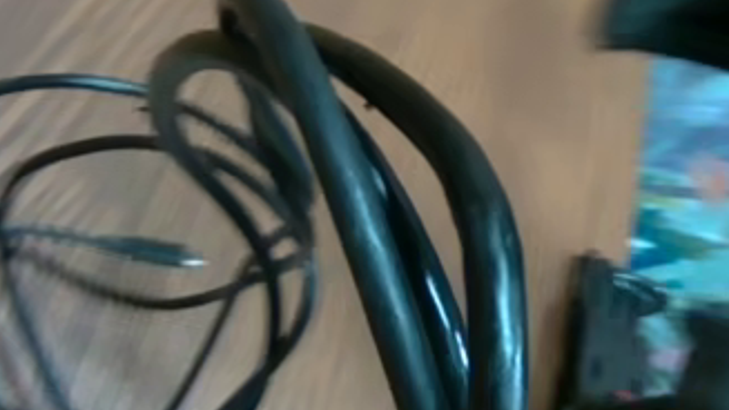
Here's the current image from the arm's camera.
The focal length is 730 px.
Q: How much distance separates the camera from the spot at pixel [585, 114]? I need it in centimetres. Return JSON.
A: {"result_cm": 61.7}
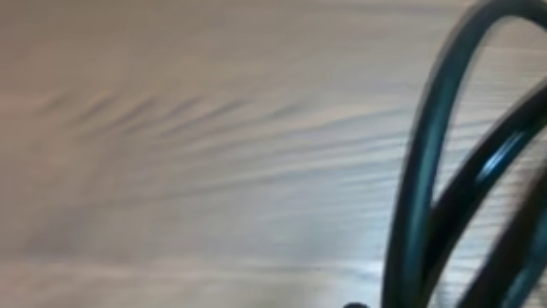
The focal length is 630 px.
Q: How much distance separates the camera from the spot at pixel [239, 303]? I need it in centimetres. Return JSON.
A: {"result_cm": 46.3}
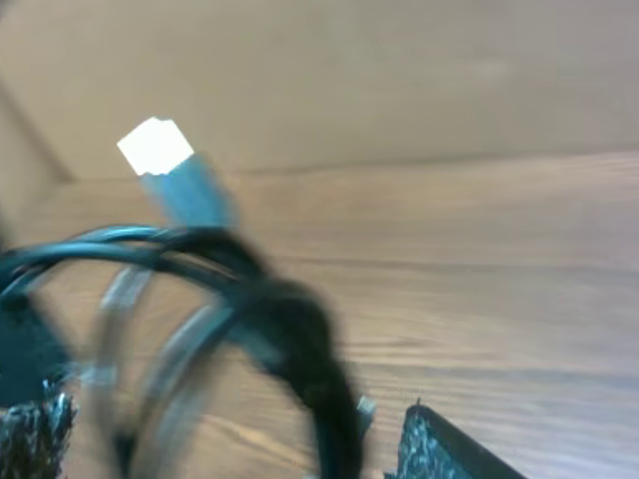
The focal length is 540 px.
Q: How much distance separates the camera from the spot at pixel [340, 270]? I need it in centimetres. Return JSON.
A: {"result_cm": 60.3}
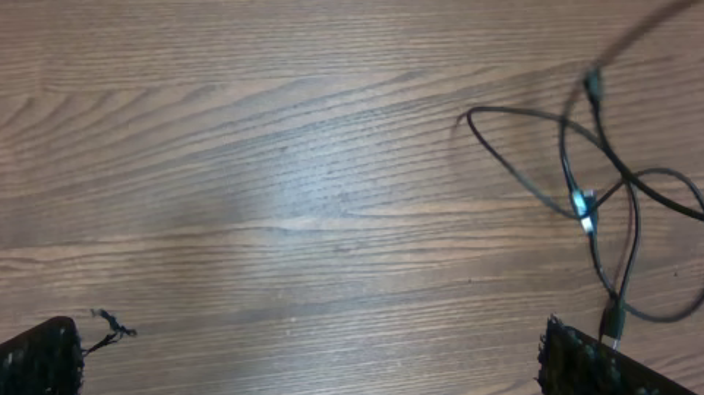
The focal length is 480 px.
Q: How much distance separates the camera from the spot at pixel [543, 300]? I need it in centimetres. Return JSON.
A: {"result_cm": 44.4}
